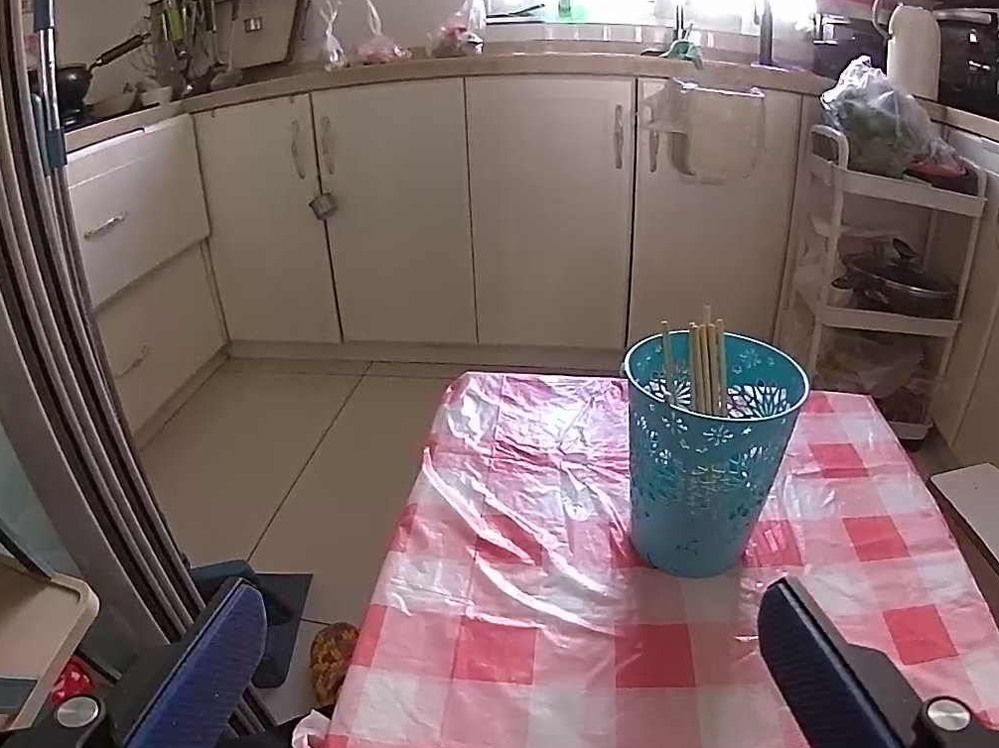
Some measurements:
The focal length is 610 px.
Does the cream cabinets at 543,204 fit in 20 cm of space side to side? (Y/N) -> N.
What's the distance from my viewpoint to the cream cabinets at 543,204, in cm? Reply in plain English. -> Measured from the camera, the cream cabinets at 543,204 is 131.8 cm away.
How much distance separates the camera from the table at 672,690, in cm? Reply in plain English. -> The table at 672,690 is at a depth of 36.5 cm.
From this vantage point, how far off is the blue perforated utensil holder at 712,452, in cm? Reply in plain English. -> Relative to the camera, the blue perforated utensil holder at 712,452 sits at a depth of 37.7 cm.
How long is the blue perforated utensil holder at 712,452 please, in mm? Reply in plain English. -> End to end, the blue perforated utensil holder at 712,452 spans about 189 mm.
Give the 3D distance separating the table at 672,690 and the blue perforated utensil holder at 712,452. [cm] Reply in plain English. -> distance from the table at 672,690 to the blue perforated utensil holder at 712,452 is roughly 16.1 cm
